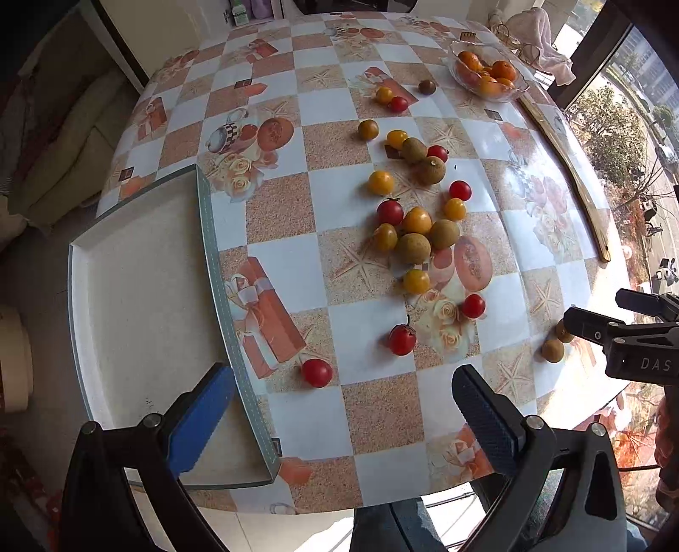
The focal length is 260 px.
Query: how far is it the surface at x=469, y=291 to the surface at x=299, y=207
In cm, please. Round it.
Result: It's about 17 cm.
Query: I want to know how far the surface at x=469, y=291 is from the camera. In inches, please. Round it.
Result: The surface at x=469, y=291 sits about 9 in away.
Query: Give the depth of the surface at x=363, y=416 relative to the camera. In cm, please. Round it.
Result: Depth: 20 cm.
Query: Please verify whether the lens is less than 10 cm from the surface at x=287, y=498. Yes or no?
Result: no
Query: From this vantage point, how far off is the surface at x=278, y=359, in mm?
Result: About 209 mm from the camera.
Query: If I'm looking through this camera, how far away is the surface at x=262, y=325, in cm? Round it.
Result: I'd say 21 cm.
